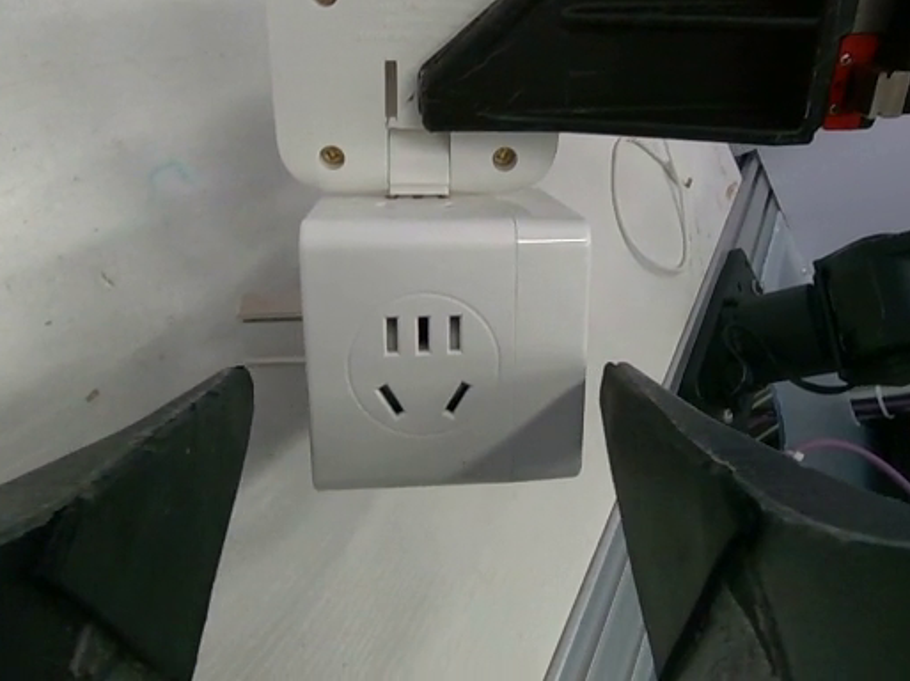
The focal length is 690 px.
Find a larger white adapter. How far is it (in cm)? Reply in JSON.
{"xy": [446, 304], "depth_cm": 13.4}
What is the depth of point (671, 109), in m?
0.148
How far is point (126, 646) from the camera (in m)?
0.091
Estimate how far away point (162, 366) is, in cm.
18.0
